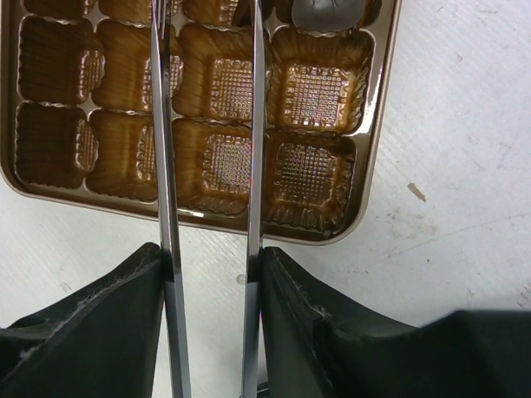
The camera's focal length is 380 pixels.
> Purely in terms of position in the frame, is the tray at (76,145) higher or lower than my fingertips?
Higher
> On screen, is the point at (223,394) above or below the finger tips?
Below
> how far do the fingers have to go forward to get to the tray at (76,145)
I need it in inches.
3.9 inches
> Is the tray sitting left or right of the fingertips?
Left
